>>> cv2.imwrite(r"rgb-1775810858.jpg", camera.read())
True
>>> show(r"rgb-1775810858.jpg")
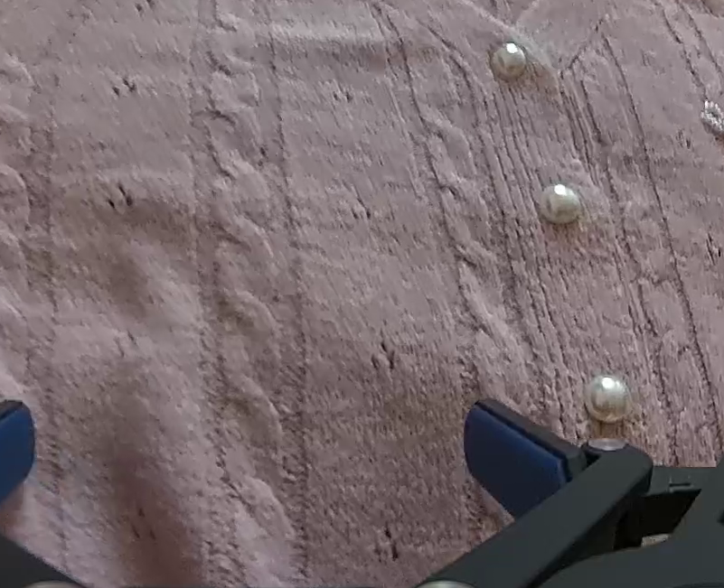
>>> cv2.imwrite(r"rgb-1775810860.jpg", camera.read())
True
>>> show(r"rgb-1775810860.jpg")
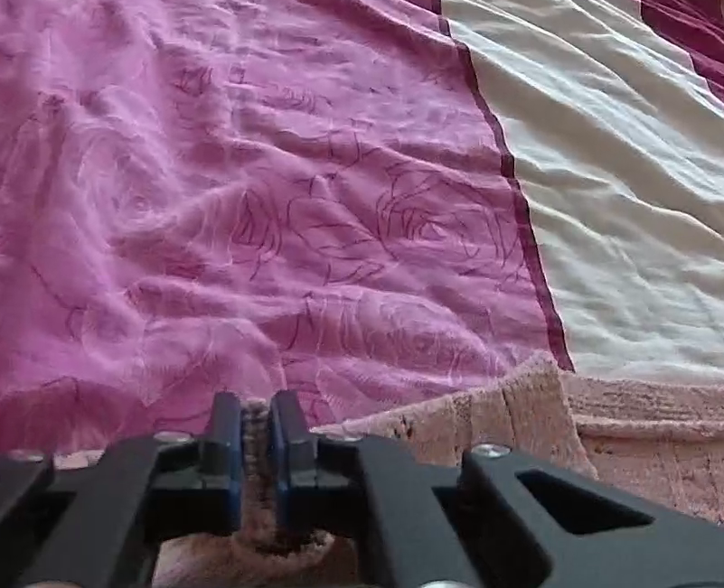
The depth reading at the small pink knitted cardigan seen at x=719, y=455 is 0.274 m.
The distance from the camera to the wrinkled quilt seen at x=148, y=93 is 0.355 m.
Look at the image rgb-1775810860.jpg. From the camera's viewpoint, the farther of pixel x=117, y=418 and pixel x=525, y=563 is pixel x=117, y=418.
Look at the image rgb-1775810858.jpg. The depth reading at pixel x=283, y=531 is 0.152 m.
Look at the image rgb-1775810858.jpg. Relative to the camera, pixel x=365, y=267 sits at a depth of 0.190 m.
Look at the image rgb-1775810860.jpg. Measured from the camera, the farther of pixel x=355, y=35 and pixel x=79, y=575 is pixel x=355, y=35.
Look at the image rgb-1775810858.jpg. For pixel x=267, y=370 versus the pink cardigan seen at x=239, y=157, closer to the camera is pixel x=267, y=370.
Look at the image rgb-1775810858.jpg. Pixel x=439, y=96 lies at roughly 0.233 m from the camera.
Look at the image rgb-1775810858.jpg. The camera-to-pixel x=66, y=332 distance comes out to 0.164 m.
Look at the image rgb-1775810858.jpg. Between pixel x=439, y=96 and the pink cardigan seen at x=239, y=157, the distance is 0.079 m.
